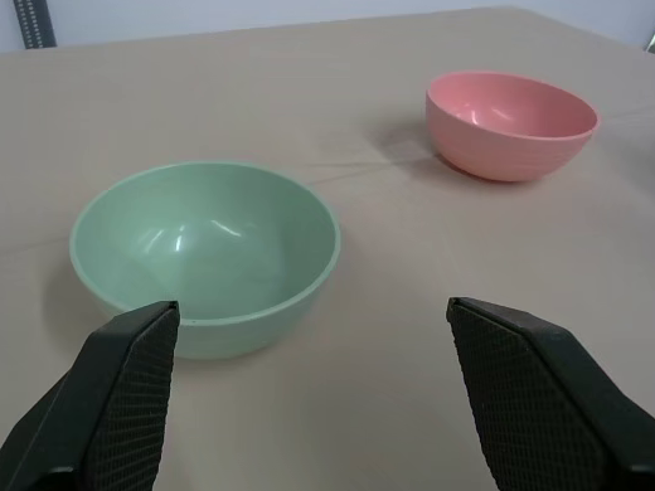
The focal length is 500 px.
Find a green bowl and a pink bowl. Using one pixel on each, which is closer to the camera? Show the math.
Green bowl: pixel (234, 242), depth ≈ 30.1 cm
Pink bowl: pixel (505, 139), depth ≈ 34.4 cm
Compare the depths: 30.1 < 34.4
Closer: green bowl
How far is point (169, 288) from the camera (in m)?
0.28
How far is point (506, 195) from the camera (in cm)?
38.2
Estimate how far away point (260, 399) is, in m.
0.24
